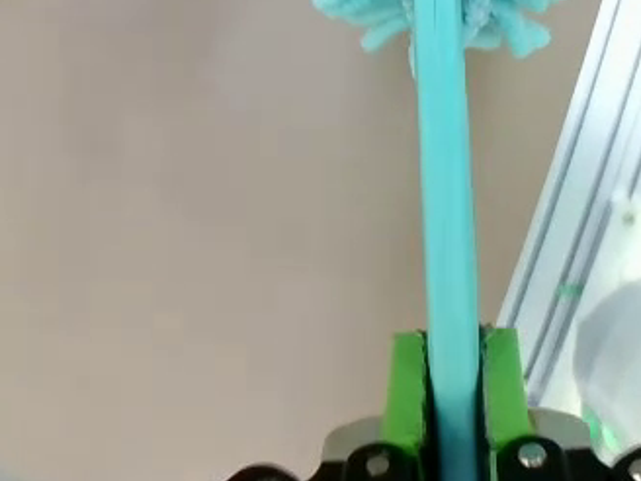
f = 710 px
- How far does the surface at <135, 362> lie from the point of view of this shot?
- That's 46.9 centimeters.
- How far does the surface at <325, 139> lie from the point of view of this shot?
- That's 41.5 centimeters.
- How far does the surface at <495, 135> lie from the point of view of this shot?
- That's 40.4 centimeters.
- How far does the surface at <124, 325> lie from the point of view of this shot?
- That's 46.3 centimeters.
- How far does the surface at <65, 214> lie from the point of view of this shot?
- That's 44.7 centimeters.
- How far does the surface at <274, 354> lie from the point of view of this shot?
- That's 45.6 centimeters.
